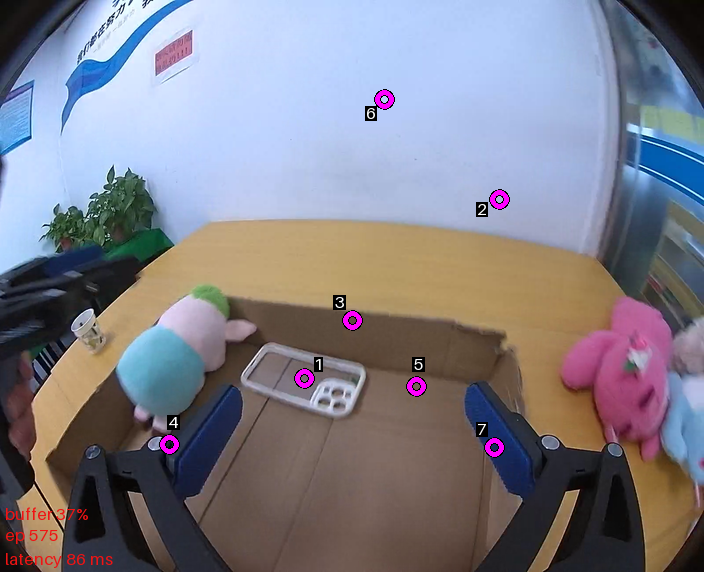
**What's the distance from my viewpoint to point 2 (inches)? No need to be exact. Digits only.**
24

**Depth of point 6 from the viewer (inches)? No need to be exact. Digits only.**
21

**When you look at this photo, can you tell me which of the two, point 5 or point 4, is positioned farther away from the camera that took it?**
point 5

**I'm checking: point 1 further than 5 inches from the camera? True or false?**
true

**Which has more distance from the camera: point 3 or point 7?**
point 3

